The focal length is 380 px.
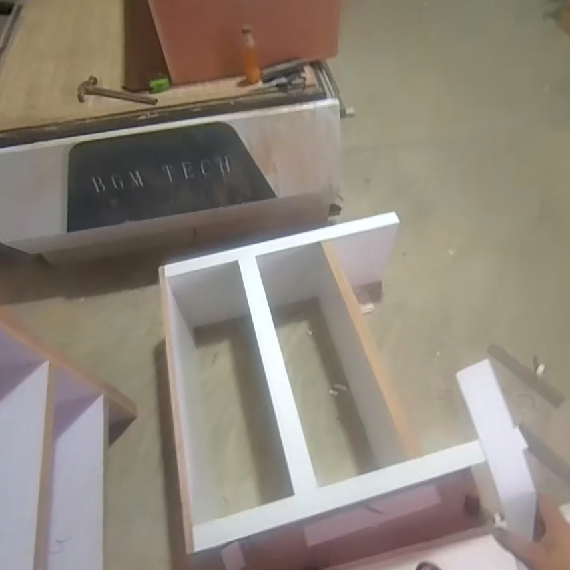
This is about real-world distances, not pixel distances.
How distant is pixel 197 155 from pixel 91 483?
1.090 metres

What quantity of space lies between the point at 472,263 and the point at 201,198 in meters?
1.264

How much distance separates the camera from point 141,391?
1.542m

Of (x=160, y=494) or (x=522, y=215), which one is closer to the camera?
(x=160, y=494)

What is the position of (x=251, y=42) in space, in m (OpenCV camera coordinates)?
(-0.113, -0.815, 1.275)

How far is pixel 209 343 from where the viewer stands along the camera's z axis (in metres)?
1.563

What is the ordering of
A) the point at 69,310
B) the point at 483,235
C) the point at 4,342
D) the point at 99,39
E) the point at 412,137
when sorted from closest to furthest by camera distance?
the point at 4,342
the point at 99,39
the point at 69,310
the point at 483,235
the point at 412,137

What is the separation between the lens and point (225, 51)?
1296 millimetres

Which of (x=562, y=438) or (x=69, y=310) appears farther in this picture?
(x=69, y=310)

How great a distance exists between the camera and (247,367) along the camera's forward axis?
5.048 feet

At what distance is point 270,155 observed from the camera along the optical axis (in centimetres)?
142.6

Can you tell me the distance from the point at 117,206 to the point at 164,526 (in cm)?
114.4

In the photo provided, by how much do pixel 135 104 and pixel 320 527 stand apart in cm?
154.3

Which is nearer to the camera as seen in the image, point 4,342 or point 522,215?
point 4,342

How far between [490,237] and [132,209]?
1.766m

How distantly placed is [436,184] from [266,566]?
2.123 meters

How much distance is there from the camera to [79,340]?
5.380 ft

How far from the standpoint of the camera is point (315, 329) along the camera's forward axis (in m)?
1.615

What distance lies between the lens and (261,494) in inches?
52.22

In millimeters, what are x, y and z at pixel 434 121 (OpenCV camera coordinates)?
(939, -1023, 2380)

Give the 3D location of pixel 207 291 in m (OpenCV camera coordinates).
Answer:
(-0.326, 0.027, 1.590)

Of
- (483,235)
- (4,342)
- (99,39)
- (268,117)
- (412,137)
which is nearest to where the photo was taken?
(4,342)

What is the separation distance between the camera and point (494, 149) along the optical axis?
214.5 cm
